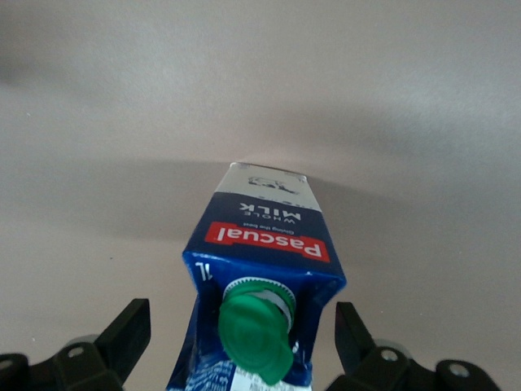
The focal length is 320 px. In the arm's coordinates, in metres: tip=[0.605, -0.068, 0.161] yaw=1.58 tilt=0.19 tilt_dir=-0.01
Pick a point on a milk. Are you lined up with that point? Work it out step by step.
Milk: pixel (265, 244)
Going straight down, the gripper lands at: (243, 318)
Offset right in the image ~ 0.011 m
Offset up in the image ~ 0.047 m
Image right, in the arm's axes = (cos(yaw), sin(yaw)) = (cos(1.58), sin(1.58)) = (-0.009, 1.000)
Image up, in the arm's axes = (-sin(yaw), cos(yaw)) = (-1.000, -0.009)
Move = offset right * image right + offset up * image up = 0.011 * (-0.009, 1.000) + 0.047 * (-1.000, -0.009) = (-0.047, 0.011) m
New position = tip + move = (0.605, -0.068) + (-0.047, 0.011) = (0.558, -0.057) m
Length of the move = sqrt((-0.047)**2 + 0.011**2) = 0.048 m
Lined up (within 0.02 m)? 0.048 >= 0.02, so no
